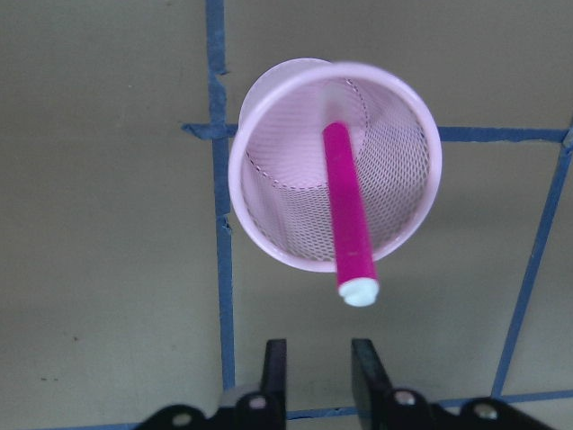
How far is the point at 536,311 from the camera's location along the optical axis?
34.3 centimetres

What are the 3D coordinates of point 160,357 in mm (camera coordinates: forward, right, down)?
(320, -96, 109)

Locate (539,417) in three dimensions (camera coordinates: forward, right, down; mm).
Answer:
(396, 242, 194)

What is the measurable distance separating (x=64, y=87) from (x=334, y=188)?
165 mm

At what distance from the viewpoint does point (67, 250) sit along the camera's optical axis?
27.8cm

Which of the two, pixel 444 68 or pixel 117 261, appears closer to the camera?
pixel 444 68

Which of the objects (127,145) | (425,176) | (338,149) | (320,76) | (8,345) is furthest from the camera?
(8,345)

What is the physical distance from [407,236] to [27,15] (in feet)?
0.75

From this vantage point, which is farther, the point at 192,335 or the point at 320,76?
the point at 192,335

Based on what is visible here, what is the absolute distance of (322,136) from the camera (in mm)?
256

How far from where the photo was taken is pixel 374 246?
0.642 ft

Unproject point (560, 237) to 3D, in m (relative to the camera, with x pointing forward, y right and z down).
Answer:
(0.317, 0.209, 0.018)

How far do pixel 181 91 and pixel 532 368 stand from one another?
37.0 centimetres

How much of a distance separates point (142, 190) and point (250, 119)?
0.13 meters

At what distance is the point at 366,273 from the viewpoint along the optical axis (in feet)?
0.54

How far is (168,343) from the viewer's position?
31.5cm

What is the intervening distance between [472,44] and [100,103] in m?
0.23

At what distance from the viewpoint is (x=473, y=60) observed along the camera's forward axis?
0.26 metres

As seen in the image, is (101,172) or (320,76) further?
(101,172)

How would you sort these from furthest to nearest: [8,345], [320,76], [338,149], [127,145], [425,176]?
[8,345] → [127,145] → [338,149] → [425,176] → [320,76]

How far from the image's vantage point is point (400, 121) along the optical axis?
193 millimetres

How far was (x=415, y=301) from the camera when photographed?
0.33m

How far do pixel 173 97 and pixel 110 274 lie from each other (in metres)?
0.13
